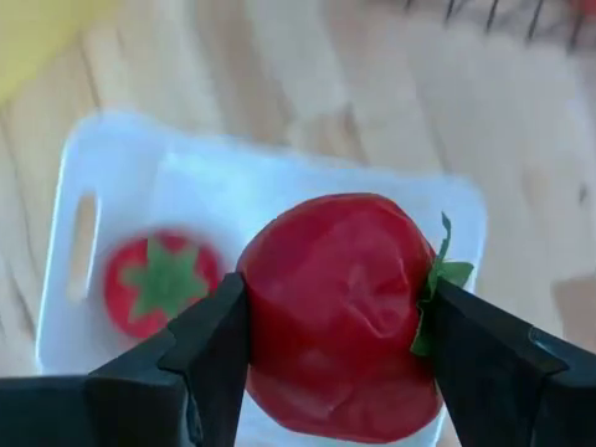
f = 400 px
(1) Which is the closer of the two, the spot at column 195, row 373 or the spot at column 405, row 144?
a) the spot at column 195, row 373
b) the spot at column 405, row 144
Solution: a
(2) Say how far the spot at column 558, row 364 is from the spot at column 405, row 144.
a) 0.787 meters
b) 0.323 meters
c) 0.206 meters
d) 0.504 meters
Solution: c
(3) I'd like to know the distance between the spot at column 150, row 287 and the spot at column 478, row 27.
a) 0.442 meters
b) 0.244 meters
c) 0.799 meters
Solution: b
(4) Identify whichever of the spot at column 150, row 287 and the spot at column 558, row 364 lies farther from the camera.
a) the spot at column 150, row 287
b) the spot at column 558, row 364
Solution: a
(5) At what distance from the camera does the spot at column 432, row 195 appear?
a) 0.705 meters
b) 0.211 meters
c) 0.385 meters
Solution: b
(6) Report the depth difference of the spot at column 478, row 27 with respect to the spot at column 409, row 359.
a) 0.071 meters
b) 0.157 meters
Solution: b
(7) Find the real distance, not the image one, between the spot at column 409, row 359 and the spot at column 195, row 373.
a) 0.104 meters
b) 0.050 meters
Solution: b
